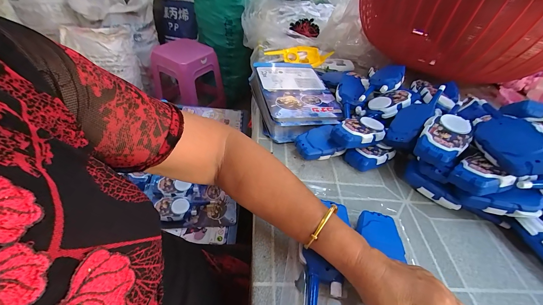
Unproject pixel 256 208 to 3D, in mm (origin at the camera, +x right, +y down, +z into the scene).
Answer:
(-19, 71, 297)

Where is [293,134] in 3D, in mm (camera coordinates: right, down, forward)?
(47, -37, 486)

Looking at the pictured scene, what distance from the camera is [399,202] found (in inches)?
16.10

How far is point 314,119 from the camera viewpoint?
489 millimetres

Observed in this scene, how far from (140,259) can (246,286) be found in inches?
9.75

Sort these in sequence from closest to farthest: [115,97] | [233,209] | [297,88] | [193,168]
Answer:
[115,97]
[193,168]
[297,88]
[233,209]

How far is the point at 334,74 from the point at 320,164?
1.125 ft

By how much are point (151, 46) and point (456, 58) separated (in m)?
1.569

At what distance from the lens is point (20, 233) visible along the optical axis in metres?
0.138

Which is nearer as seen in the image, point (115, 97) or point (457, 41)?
point (115, 97)

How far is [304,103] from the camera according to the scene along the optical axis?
527 mm

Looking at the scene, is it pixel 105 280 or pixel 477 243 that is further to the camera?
pixel 477 243

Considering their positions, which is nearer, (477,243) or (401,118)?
(477,243)

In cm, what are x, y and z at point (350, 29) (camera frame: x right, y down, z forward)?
(27.6, -43.0, 81.6)

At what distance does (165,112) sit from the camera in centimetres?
24.7

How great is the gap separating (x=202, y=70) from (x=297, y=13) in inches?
23.99

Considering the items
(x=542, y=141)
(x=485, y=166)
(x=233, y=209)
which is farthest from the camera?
(x=233, y=209)

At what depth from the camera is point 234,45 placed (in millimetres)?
1469

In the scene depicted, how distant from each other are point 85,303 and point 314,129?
40.8 cm

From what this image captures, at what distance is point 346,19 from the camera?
0.869m

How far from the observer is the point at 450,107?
0.453 metres

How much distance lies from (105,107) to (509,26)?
75.4 centimetres

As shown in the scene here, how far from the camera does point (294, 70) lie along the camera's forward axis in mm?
644
